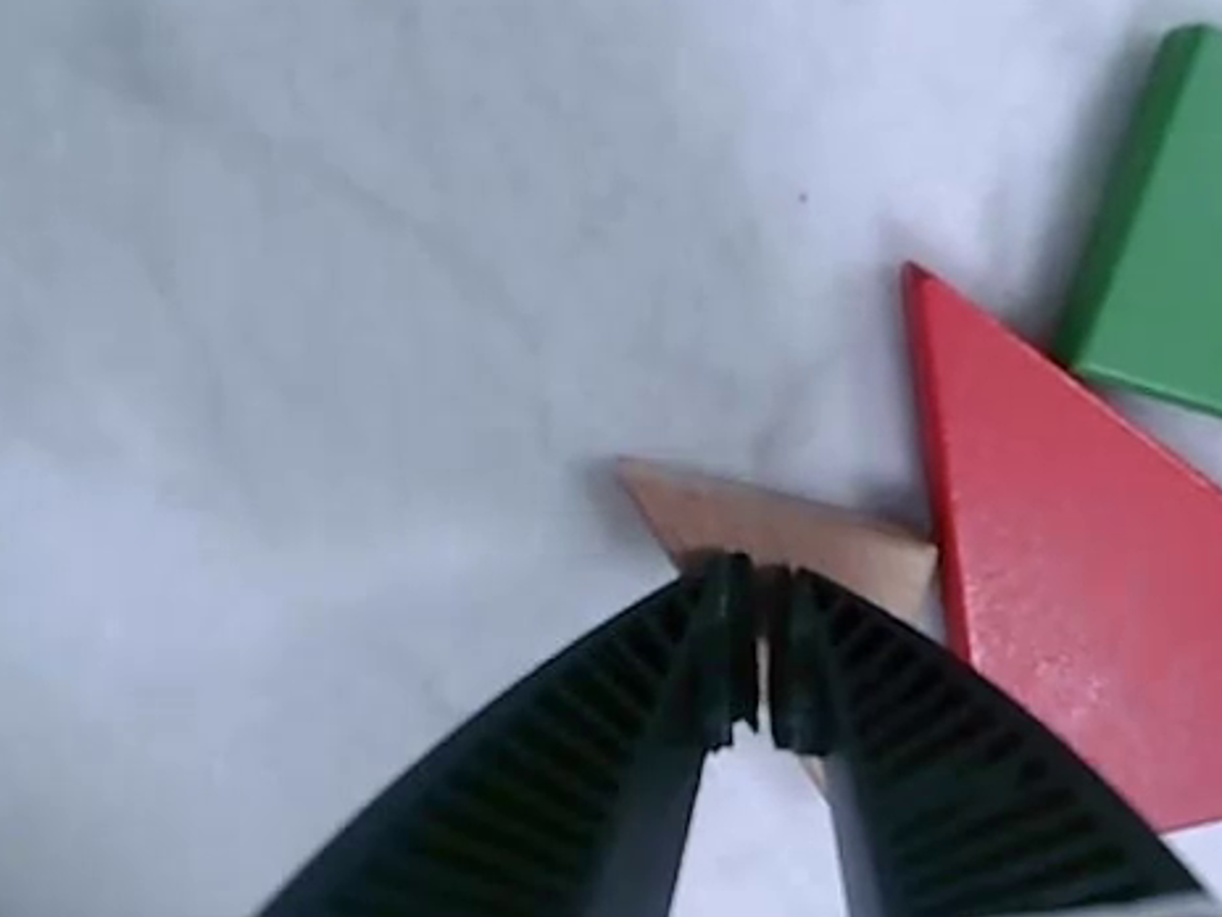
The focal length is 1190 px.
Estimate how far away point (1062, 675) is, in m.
0.128
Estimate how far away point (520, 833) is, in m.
0.088
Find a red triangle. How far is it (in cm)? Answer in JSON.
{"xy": [1199, 657], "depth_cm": 12.9}
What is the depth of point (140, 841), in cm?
13.2
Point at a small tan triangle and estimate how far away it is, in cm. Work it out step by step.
Position in the image: (701, 517)
Opposite edges: (637, 507), (932, 578)
Size in the image = sqrt((932 - 637)^2 + (578 - 507)^2) = 303 px
True size ≈ 3.2 cm
Distance = focal length * true size / size in the image = 1190 * 3.2 / 303 = 12.6 cm
